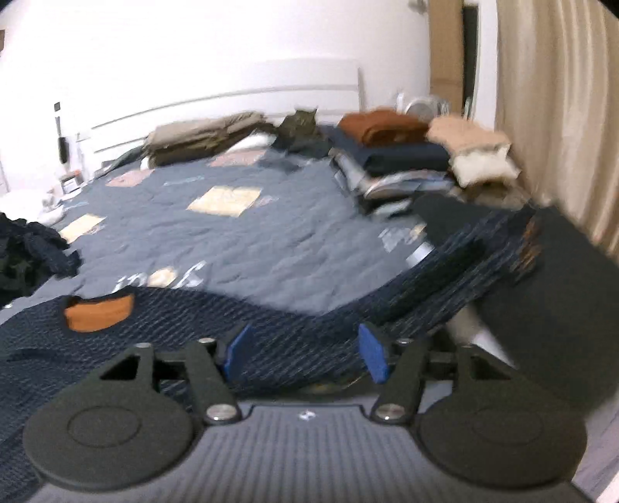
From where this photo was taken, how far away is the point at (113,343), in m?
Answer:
0.356 metres
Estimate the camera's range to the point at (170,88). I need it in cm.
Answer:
135.2 centimetres
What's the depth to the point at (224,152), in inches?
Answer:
52.5 inches
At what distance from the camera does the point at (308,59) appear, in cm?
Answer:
142.1 centimetres
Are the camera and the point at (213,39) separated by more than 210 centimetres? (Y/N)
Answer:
N
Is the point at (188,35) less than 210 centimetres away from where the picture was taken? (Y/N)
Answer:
Y
